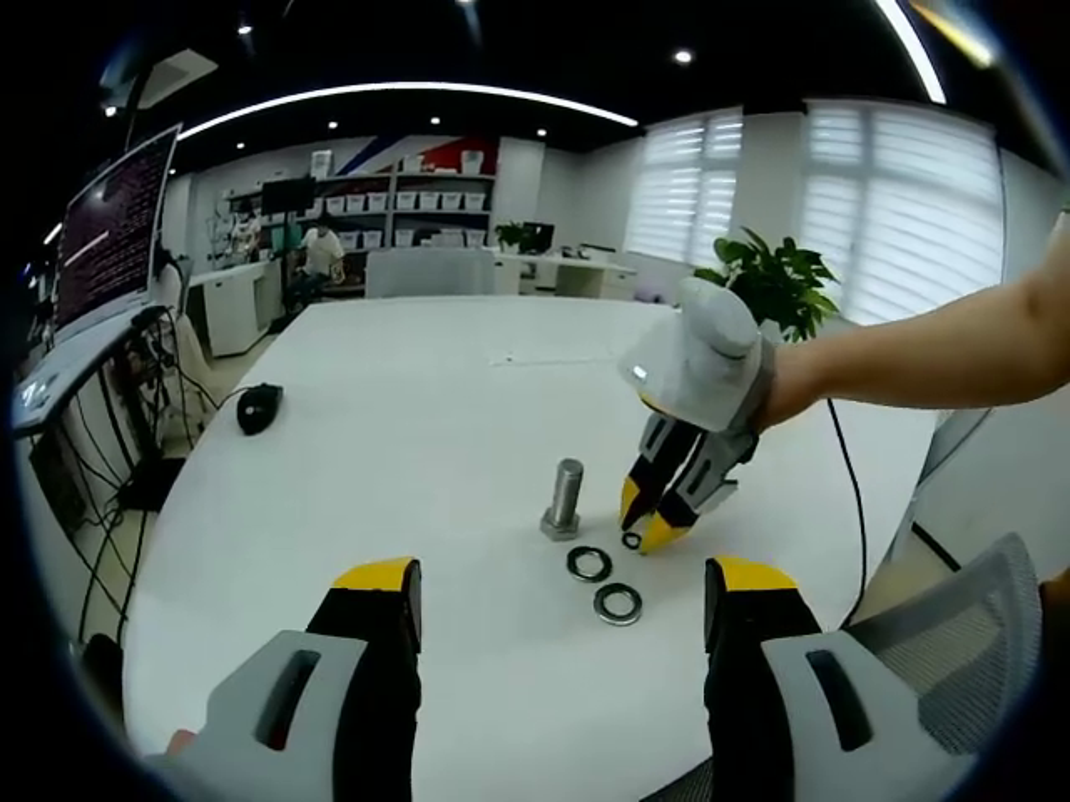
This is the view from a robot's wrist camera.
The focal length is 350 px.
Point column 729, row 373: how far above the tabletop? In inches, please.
6.7
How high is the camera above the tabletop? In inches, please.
8.6
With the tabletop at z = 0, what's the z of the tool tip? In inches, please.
4.5
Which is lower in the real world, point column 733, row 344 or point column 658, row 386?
point column 658, row 386
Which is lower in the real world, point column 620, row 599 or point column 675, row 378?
point column 620, row 599
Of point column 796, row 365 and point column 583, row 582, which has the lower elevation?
point column 583, row 582
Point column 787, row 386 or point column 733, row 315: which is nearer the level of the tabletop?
point column 787, row 386
